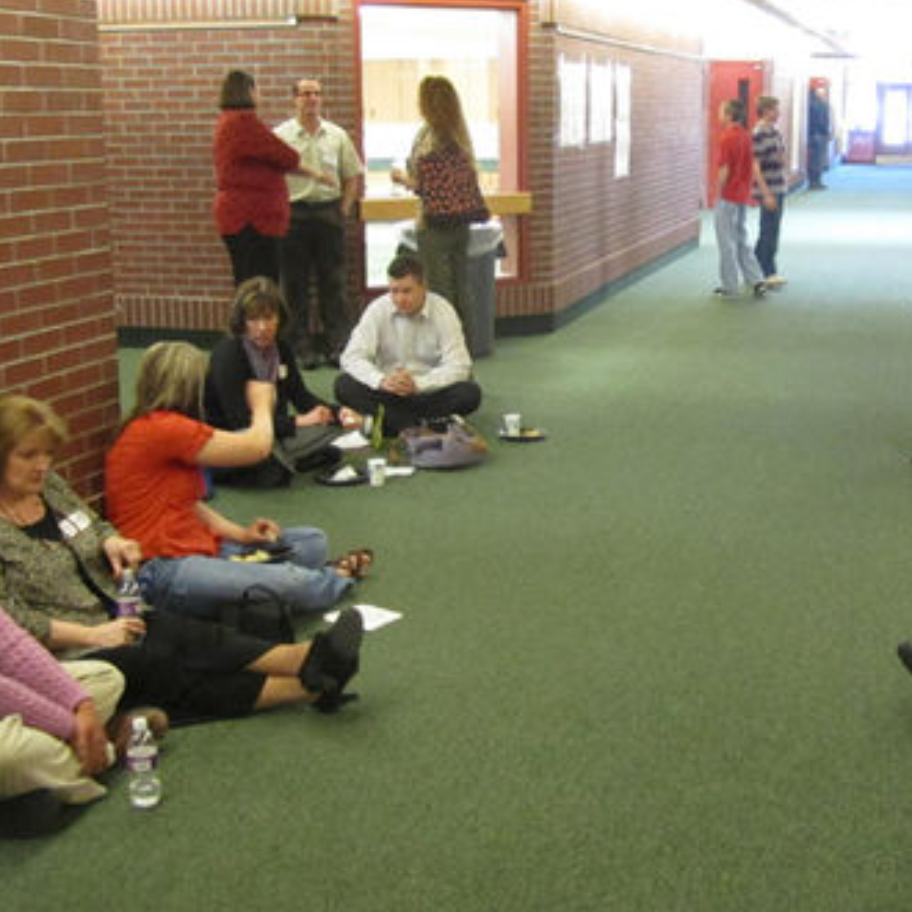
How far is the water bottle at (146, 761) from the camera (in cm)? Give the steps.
Opposite edges: (137, 714), (146, 809)
Physical size ≈ 22.6 cm
Size in pixels = √((146 − 137)² + (809 − 714)²) = 95 px
Focal length ≈ 1620 px
Distance from the camera = focal length × physical size ÷ size in pixels = 1620 × 22.6 ÷ 95 = 385.4 cm
